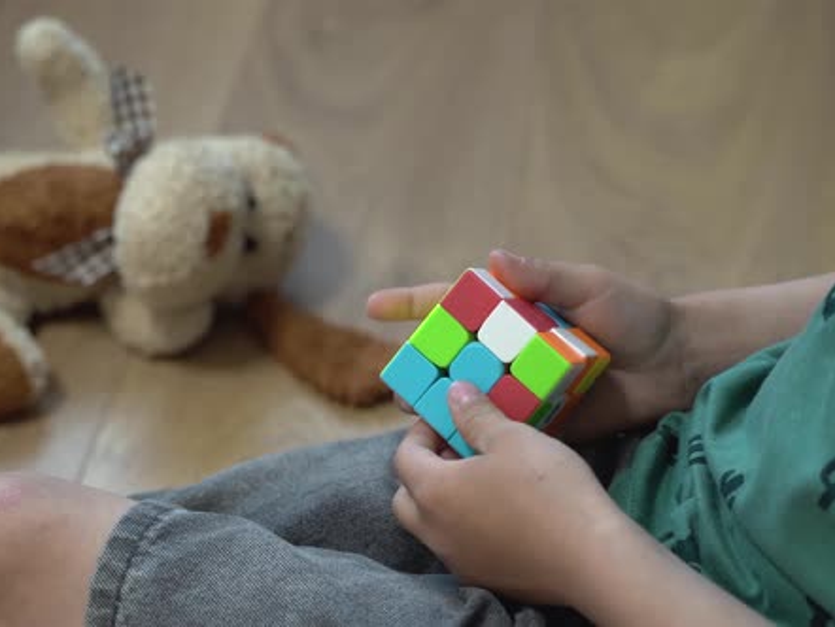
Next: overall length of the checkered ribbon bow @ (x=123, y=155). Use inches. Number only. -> 3.8
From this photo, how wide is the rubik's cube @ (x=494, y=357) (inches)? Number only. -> 2.4
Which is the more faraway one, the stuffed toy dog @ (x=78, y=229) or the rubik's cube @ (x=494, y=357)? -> stuffed toy dog
